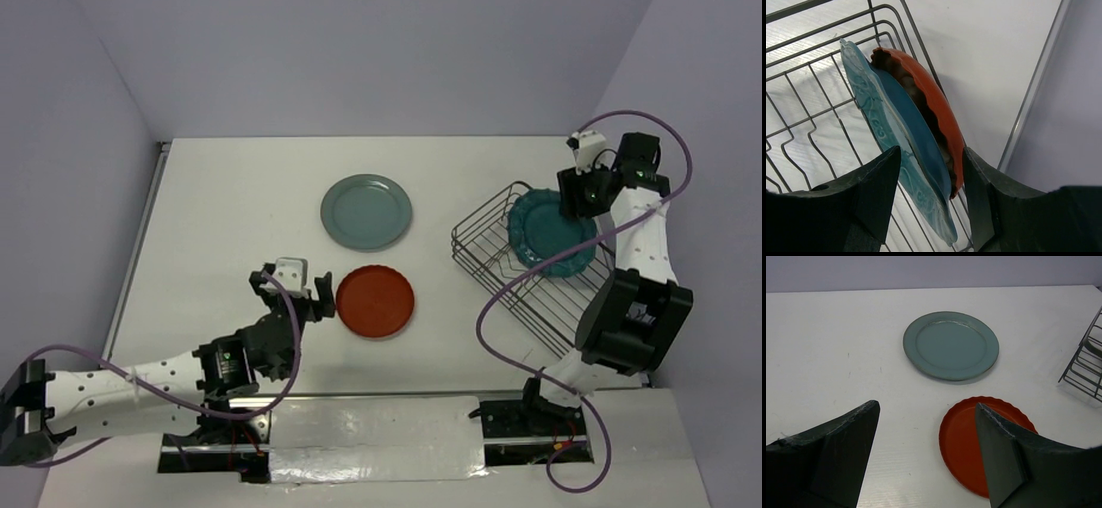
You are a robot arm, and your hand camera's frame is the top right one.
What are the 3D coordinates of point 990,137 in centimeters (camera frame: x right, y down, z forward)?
(8.1, 2.1, 32.7)

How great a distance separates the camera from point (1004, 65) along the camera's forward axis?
307 millimetres

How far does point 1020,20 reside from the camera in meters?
0.298

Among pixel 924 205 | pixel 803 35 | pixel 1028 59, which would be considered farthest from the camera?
pixel 1028 59

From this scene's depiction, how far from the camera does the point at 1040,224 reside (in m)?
0.041

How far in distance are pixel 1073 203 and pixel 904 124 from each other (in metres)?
0.115

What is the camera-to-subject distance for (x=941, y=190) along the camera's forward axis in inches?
5.65

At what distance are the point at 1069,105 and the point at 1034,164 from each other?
3.90 inches

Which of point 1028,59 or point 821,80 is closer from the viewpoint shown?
point 821,80

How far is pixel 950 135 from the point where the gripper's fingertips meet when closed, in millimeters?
20

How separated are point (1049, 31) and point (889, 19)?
0.237 m

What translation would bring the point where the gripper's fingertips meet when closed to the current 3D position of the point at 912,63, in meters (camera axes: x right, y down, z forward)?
(-0.015, -0.068, 0.015)

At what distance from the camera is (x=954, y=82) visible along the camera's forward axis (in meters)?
0.306

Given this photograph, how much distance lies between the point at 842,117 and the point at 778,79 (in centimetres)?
9.8

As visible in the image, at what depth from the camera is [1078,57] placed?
28.9 cm

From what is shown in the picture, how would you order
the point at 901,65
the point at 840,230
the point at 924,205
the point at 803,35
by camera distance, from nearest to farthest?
1. the point at 840,230
2. the point at 901,65
3. the point at 924,205
4. the point at 803,35

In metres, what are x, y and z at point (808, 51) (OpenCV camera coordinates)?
(-0.177, -0.099, 0.277)

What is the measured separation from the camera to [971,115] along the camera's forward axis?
31.7 cm

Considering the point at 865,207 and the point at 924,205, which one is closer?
the point at 865,207

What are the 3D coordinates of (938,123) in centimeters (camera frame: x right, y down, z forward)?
(0.0, -0.1, 15.3)

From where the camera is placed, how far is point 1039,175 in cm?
29.8

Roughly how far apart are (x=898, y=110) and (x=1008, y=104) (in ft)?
0.745

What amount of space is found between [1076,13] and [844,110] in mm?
374

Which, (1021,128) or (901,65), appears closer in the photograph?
(901,65)

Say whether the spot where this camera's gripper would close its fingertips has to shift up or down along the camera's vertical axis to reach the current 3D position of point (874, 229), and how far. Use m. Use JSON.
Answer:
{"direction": "down", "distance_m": 0.027}

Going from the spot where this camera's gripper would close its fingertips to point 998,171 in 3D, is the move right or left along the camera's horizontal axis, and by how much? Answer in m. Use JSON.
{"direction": "right", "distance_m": 0.034}

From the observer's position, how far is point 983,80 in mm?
309
